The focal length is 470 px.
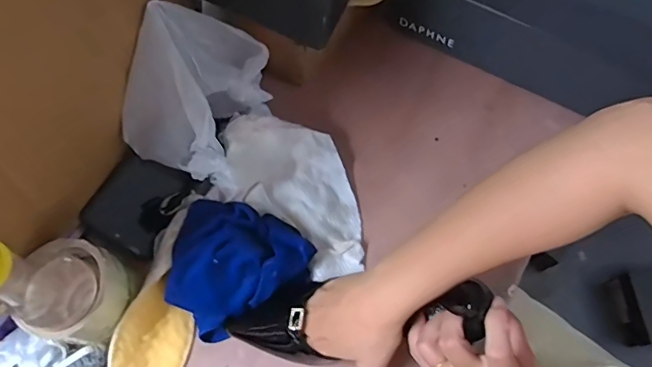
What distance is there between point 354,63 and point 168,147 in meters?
0.255

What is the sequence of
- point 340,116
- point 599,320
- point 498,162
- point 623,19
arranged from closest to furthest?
point 623,19 → point 498,162 → point 340,116 → point 599,320

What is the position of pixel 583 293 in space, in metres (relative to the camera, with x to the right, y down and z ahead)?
(0.576, 0.245, 1.026)

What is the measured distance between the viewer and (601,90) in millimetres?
475

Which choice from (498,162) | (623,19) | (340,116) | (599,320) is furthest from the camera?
(599,320)

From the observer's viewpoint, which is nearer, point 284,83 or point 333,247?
point 333,247

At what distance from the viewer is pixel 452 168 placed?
1.698ft

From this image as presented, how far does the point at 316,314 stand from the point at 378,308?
62mm

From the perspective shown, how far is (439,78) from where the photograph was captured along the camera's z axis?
1.882ft

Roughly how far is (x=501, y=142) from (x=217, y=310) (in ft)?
1.117

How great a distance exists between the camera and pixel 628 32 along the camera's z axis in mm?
409

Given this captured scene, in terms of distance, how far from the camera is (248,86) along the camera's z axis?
0.478 metres

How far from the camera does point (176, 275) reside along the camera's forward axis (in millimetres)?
444

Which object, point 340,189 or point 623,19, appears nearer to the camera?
point 623,19

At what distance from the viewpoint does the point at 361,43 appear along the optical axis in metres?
0.598

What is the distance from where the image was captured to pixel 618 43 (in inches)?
16.62

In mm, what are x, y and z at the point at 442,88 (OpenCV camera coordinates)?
(141, -114, 565)

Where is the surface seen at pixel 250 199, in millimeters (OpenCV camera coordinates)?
(-81, 17, 503)

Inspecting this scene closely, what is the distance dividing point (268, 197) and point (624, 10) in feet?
1.223

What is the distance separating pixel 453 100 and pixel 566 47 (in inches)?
5.24

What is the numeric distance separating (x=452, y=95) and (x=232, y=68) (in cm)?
25.6

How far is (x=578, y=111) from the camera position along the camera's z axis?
51.8cm

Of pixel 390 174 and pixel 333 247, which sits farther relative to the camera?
pixel 390 174
